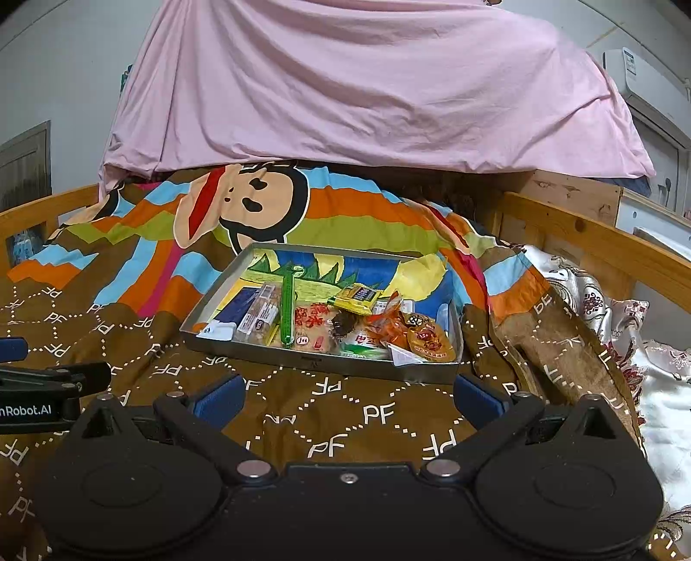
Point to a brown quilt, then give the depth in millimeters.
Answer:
[367,423], 283 millimeters

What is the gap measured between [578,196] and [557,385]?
1.373 feet

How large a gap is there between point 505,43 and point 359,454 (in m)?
0.865

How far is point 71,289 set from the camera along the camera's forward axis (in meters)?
0.376

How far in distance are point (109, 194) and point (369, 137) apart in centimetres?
69.8

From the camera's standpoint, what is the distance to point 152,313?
409 mm

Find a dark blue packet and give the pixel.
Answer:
(239, 307)

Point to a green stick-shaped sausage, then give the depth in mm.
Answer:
[287,309], 416 mm

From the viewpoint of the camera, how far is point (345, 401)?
0.316m

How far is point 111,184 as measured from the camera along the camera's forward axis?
689 mm

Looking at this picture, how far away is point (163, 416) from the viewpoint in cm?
7.2

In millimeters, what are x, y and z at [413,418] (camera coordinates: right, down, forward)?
(60, 113, 284)

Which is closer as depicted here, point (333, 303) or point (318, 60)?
point (333, 303)

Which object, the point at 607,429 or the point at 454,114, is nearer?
the point at 607,429

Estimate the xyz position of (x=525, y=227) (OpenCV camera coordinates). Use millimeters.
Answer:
(390, -155, 628)

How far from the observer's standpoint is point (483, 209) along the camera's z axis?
0.809 m

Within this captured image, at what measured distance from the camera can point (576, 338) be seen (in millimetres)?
302

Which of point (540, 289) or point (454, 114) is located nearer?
point (540, 289)

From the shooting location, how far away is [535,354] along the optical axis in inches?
11.89

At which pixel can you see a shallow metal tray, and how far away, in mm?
(320, 359), 357 mm

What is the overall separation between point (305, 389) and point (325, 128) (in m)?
0.623
